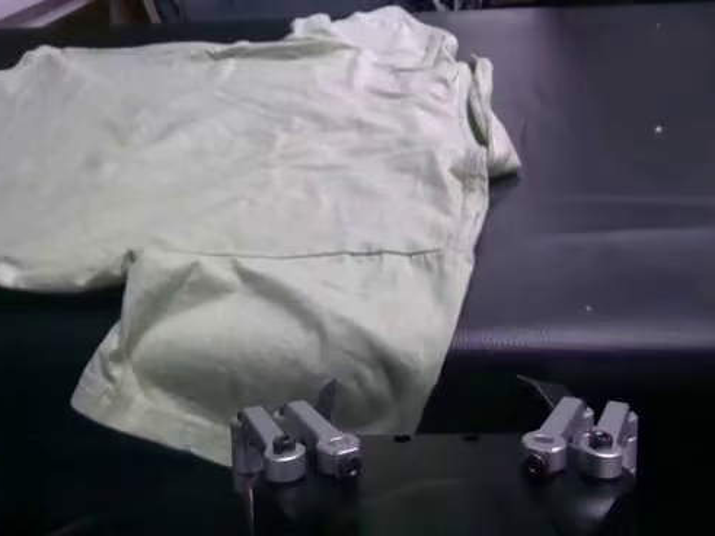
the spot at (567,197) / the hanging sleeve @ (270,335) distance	8 in
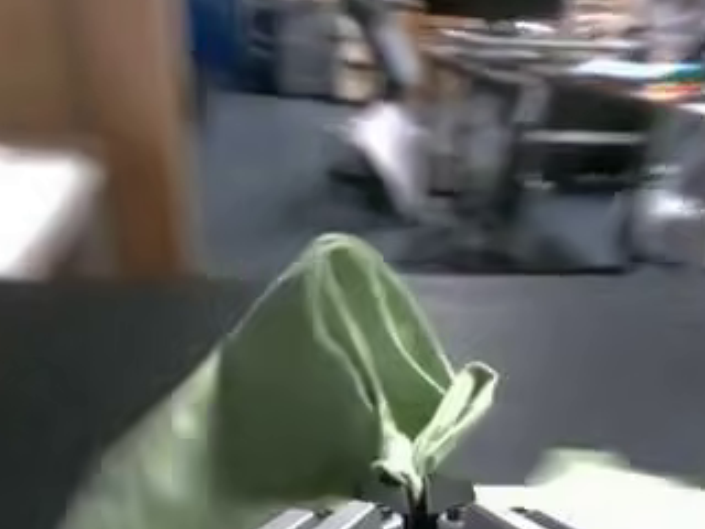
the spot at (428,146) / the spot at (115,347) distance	127 in
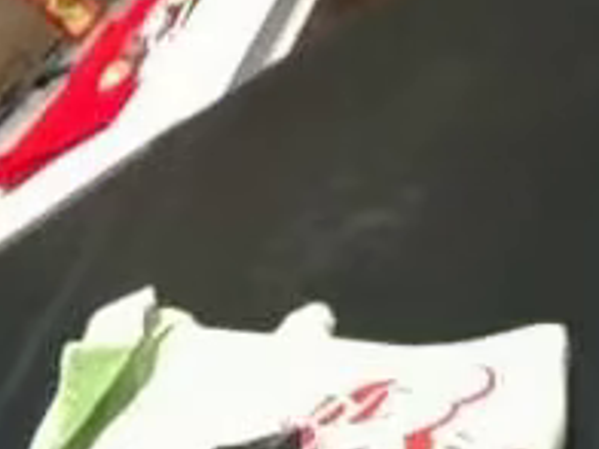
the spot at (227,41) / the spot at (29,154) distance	11 in
